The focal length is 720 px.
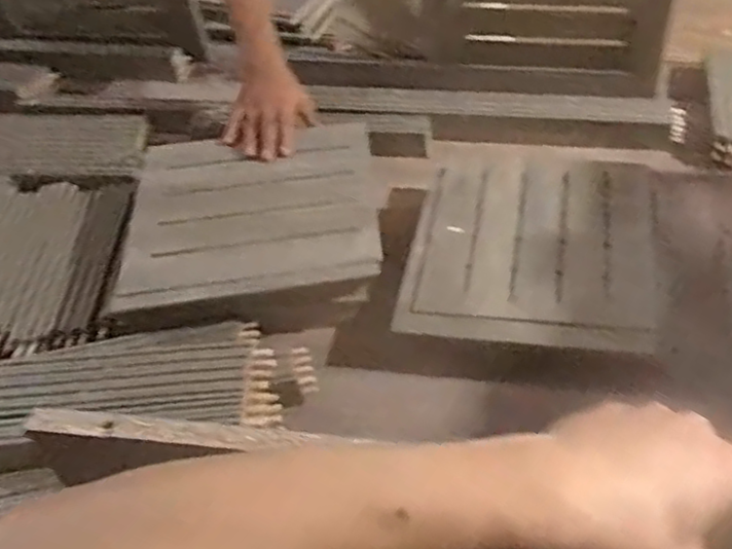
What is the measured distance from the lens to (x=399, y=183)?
1219mm

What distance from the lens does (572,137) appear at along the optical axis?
4.208 ft

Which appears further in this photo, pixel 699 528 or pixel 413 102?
pixel 413 102

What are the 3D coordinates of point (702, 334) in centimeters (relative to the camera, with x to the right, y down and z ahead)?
(41.7, 7.4, 85.0)

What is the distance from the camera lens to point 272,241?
0.939m

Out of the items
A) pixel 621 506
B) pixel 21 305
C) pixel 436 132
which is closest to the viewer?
pixel 621 506

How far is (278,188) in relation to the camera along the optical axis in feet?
3.329

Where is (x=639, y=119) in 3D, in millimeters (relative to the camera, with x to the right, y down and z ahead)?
(490, -278, 1257)

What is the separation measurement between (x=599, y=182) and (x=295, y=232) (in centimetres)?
44.5

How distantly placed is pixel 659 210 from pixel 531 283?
0.759 ft

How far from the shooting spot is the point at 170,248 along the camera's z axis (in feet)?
3.115

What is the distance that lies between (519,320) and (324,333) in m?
0.254

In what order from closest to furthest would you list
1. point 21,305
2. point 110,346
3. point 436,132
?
1. point 110,346
2. point 21,305
3. point 436,132

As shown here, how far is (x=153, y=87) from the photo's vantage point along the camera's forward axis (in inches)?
56.53

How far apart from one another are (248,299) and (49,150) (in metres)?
0.686

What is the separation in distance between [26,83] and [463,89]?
0.725 meters

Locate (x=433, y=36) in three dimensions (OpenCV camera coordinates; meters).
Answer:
(0.119, -0.412, 1.267)

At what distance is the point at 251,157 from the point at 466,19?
0.469 m

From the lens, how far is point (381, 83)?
1.336 meters

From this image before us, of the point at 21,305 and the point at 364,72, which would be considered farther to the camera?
the point at 364,72

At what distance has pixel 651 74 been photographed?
1240mm

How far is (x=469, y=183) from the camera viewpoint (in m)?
1.061

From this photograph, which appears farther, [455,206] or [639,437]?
[455,206]
